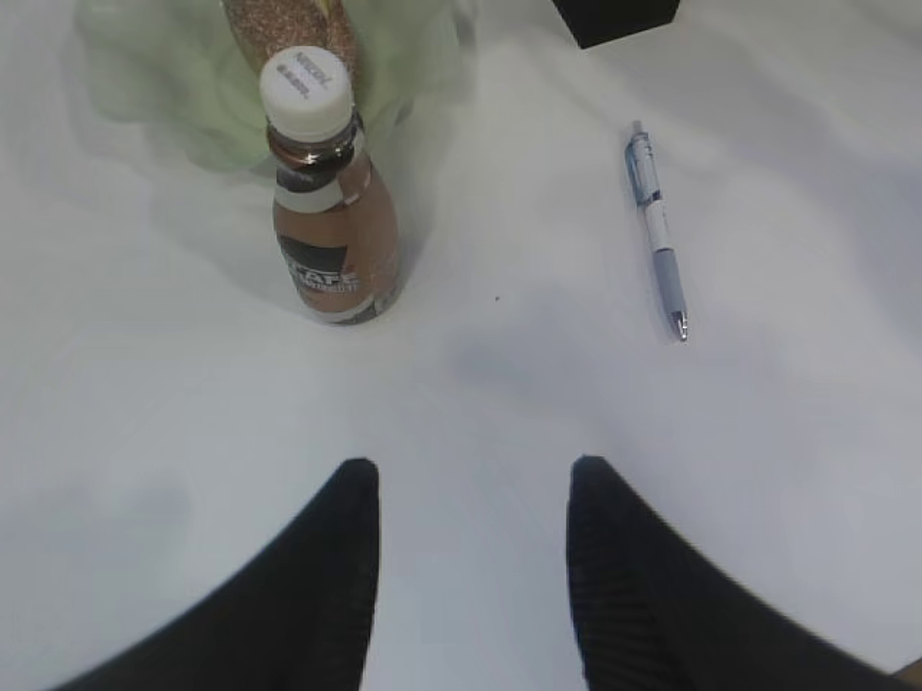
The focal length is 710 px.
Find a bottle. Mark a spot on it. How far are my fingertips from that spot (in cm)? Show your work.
Where the fingertips would meet: at (475, 509), depth: about 12.0 cm
Bottle: at (334, 216), depth: about 30.1 cm
Ahead = object depth - fingertip depth = 30.1 - 12.0 = 18.1 cm
Right of the fingertips: about -5.6 cm
Down from the fingertips: about -7.7 cm
Total distance = sqrt(ahead^2 + right^2 + down^2) = sqrt(18.1^2 + (-5.6)^2 + (-7.7)^2) = 20.5 cm
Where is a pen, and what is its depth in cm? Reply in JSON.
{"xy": [638, 154], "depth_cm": 43.7}
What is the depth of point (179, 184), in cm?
42.3
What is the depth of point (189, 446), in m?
0.36
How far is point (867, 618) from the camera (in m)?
0.34
